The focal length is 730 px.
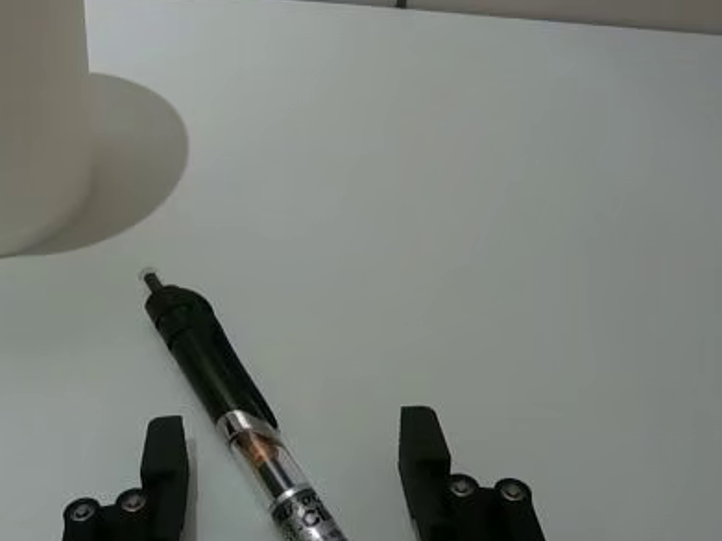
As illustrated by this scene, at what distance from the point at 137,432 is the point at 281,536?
4.8cm

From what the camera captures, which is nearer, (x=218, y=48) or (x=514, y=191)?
(x=514, y=191)

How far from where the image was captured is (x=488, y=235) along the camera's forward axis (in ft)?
0.804

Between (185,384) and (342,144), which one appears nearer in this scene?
(185,384)

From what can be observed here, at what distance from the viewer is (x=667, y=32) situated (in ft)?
1.029

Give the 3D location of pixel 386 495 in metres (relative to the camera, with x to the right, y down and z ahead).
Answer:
(0.006, 0.058, 0.193)

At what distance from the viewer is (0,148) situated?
0.185 metres

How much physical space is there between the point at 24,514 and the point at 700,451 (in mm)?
180

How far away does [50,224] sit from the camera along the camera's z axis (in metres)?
0.222

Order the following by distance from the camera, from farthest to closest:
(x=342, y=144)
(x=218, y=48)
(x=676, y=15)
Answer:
(x=676, y=15) → (x=218, y=48) → (x=342, y=144)

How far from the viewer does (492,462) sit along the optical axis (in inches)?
7.95

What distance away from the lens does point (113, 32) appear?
0.287 meters

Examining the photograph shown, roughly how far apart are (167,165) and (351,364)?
0.097 m

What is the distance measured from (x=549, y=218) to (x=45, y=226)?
0.166 m

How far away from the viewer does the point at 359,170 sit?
0.255 meters

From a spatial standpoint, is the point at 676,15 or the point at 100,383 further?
the point at 676,15

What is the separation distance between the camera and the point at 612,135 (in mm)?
278

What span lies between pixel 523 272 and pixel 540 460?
6.1 cm

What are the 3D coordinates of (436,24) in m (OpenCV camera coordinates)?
(0.032, -0.105, 0.309)

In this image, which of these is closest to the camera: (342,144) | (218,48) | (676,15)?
(342,144)

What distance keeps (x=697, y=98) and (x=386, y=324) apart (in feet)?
0.535

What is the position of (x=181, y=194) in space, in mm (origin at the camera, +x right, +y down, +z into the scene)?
(-61, -26, 241)

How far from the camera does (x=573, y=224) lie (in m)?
0.252
